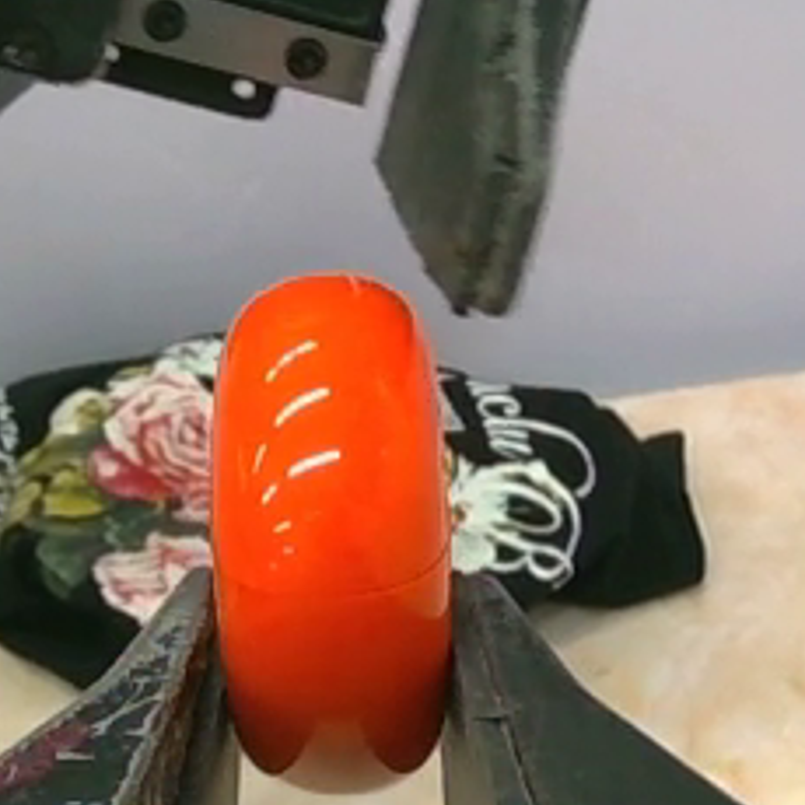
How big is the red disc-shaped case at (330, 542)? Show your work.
Real span ≈ 4.6 cm
Endpoints: (330, 278), (330, 789)
Span in the image = 789 - 278 = 511 px
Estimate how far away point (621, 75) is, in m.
0.75
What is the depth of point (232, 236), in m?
0.74
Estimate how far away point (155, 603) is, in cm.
54.7
